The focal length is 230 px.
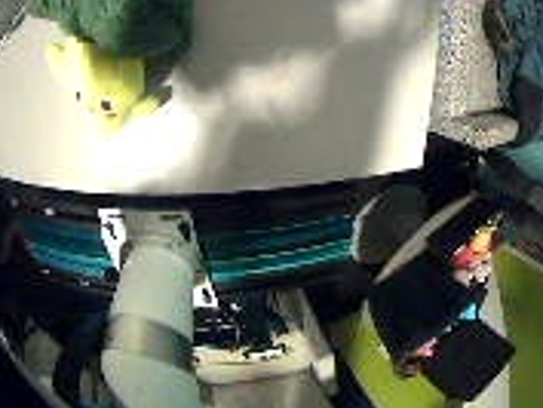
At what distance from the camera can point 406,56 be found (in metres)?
0.197

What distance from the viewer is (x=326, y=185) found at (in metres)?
0.320

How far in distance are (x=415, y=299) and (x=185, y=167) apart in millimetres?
843

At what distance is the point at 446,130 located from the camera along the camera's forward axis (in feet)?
2.126

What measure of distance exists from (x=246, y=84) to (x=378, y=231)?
4.658ft

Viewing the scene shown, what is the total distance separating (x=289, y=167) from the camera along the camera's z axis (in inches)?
9.99

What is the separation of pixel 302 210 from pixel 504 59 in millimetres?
1016

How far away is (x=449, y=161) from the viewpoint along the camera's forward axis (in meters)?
1.277

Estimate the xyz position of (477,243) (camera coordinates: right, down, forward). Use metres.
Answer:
(0.865, 0.266, 0.806)

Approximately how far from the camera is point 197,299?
15.17 inches

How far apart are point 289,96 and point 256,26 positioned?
76 millimetres

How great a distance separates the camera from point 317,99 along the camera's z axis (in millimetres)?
216

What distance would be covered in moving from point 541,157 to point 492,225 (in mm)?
915

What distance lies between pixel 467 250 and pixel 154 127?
1145mm

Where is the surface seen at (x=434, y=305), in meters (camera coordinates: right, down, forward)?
(0.493, 0.389, 0.666)

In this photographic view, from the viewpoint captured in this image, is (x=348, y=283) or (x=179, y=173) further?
(x=348, y=283)

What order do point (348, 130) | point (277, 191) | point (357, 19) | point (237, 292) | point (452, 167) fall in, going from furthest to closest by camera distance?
point (452, 167) > point (237, 292) > point (277, 191) > point (348, 130) > point (357, 19)

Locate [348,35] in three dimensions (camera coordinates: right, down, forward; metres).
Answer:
(0.070, -0.167, 0.181)

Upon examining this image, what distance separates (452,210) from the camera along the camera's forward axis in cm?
80.3

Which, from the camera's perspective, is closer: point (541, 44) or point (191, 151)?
point (191, 151)

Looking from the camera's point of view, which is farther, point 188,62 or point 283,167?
point 283,167

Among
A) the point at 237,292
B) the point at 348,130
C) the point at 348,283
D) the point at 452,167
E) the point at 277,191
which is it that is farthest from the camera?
the point at 348,283

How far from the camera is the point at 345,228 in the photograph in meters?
0.368
